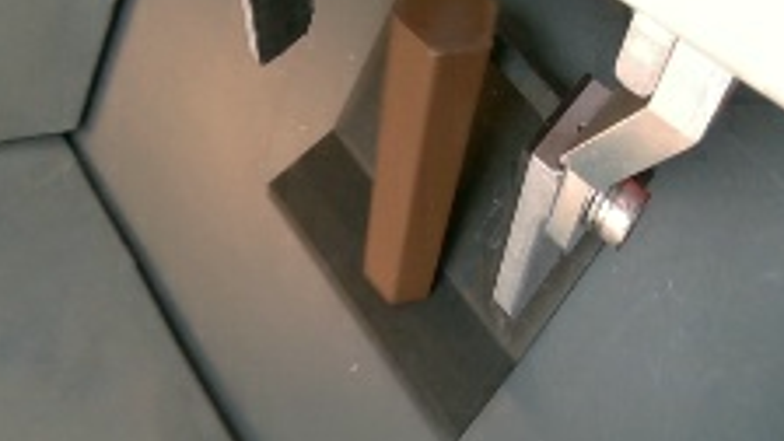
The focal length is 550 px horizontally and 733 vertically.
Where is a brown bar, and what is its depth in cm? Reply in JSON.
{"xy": [442, 22], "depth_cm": 15.6}
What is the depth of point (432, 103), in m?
0.16
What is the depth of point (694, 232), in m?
0.20
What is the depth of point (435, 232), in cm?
20.7
